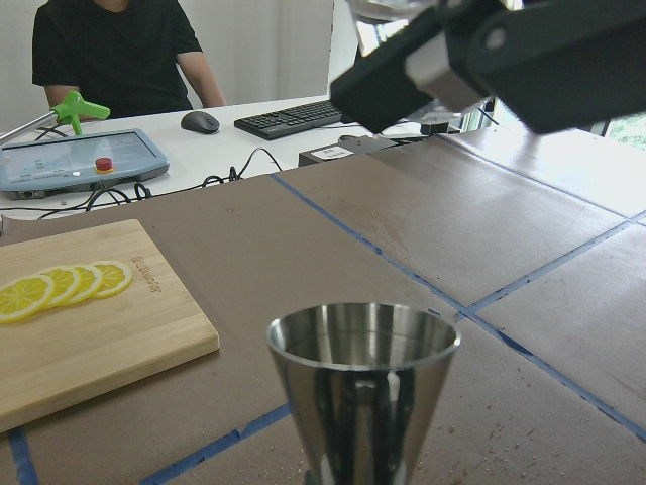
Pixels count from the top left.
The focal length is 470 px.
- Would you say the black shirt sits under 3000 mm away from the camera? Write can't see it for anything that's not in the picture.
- Yes.
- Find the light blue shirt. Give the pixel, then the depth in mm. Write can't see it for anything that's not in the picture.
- can't see it
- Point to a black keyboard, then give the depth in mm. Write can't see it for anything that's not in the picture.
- (293, 118), 1298 mm
